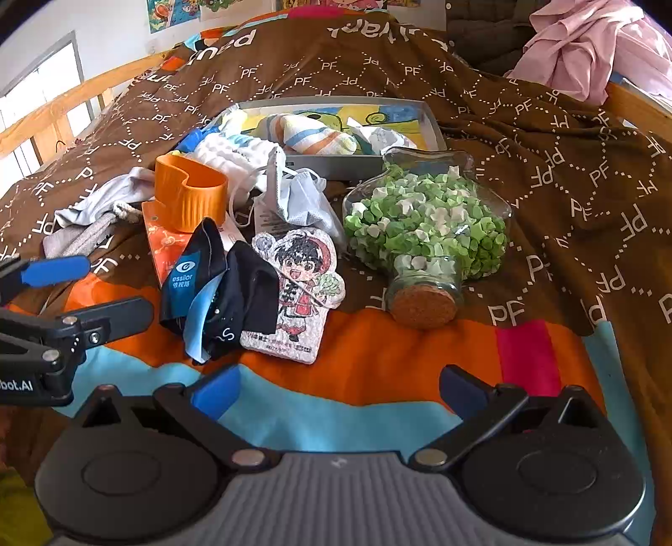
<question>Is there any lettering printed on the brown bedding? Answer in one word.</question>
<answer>Yes</answer>
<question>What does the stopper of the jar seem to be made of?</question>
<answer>It seems to be made of cork.</answer>
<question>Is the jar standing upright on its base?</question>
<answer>No, it is lying tipped over with its stopper toward you.</answer>
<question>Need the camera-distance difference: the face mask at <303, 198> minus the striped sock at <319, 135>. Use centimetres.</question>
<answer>Approx. -10.7 centimeters.</answer>
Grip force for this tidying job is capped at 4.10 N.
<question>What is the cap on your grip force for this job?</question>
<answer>4.10 N</answer>
